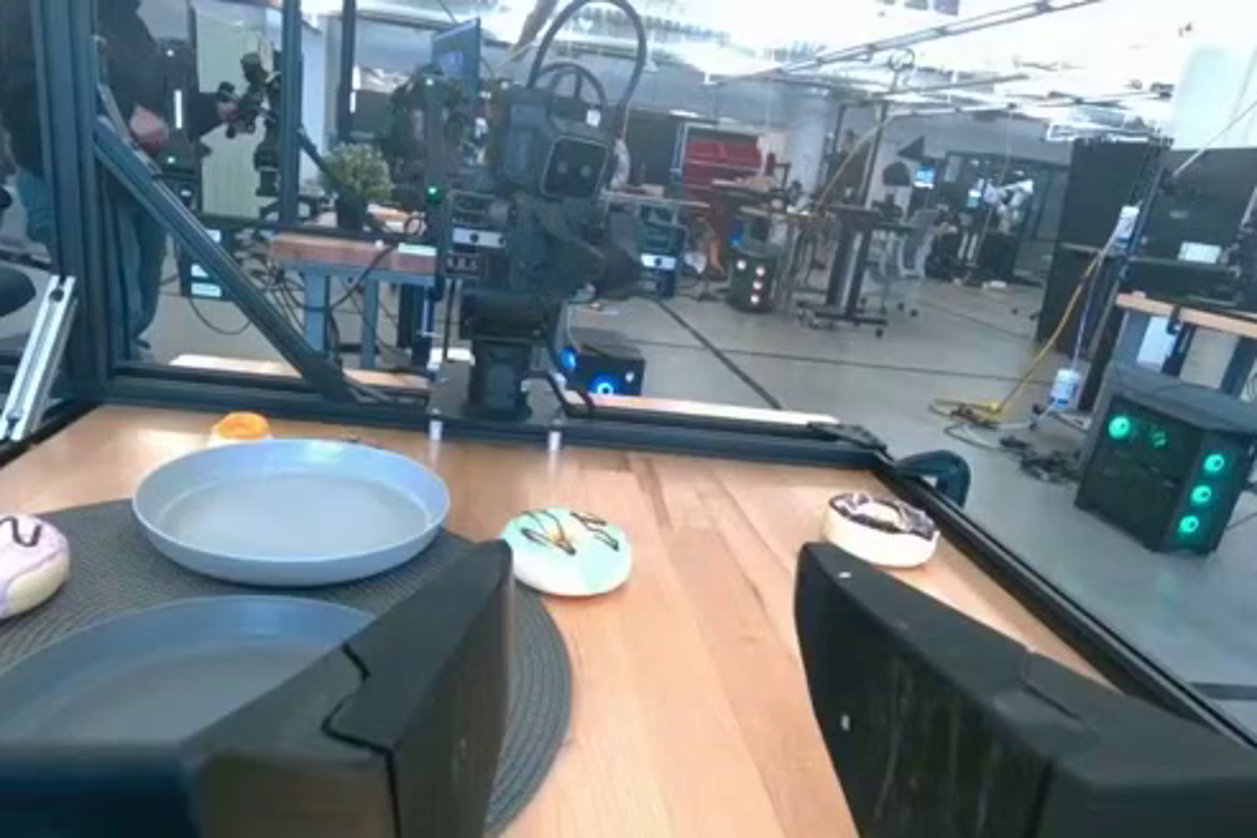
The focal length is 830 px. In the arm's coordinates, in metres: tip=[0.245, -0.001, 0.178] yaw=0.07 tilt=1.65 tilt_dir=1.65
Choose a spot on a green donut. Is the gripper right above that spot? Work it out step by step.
Green donut: at (568, 548)
Spot straight below the gripper: below the picture
Offset right in the picture ≈ 0.004 m
Offset up in the picture ≈ 0.363 m
Picture right, in the arm's axes = (cos(yaw), sin(yaw)) = (cos(0.07), sin(0.07)) = (0.998, 0.070)
Picture up, in the arm's axes = (-sin(yaw), cos(yaw)) = (-0.070, 0.998)
Move = offset right · picture right + offset up · picture up = 0.004 · (0.998, 0.070) + 0.363 · (-0.070, 0.998) = (-0.021, 0.363) m
New position = tip + move = (0.245, -0.001) + (-0.021, 0.363) = (0.224, 0.362) m
Length of the move = √((-0.021)² + 0.363²) = 0.364 m
Lined up (within 0.02 m)? 0.364 ≥ 0.02, so no
